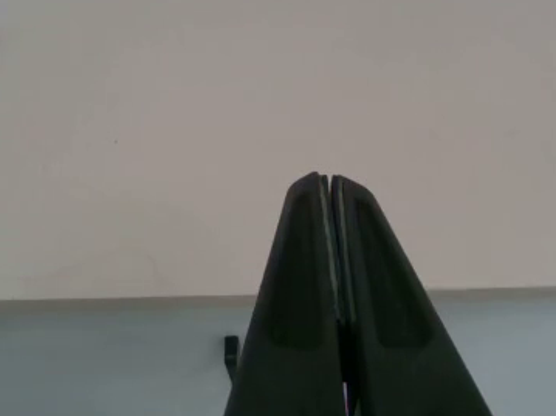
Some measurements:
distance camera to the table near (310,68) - 20.4 in
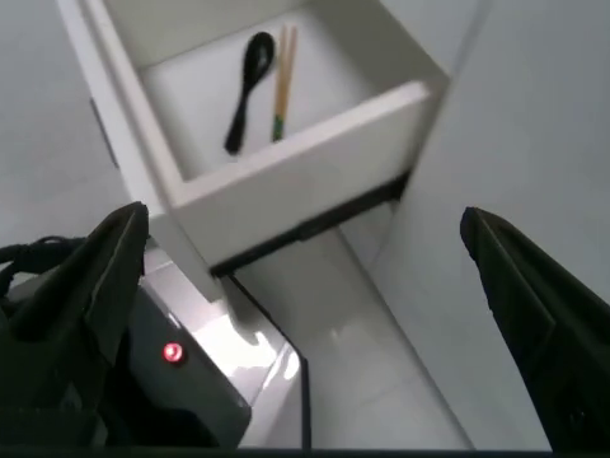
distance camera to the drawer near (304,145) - 13.3 in
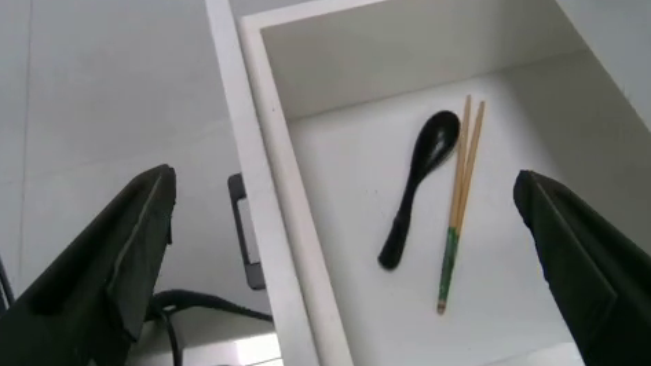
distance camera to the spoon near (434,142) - 18.2 in
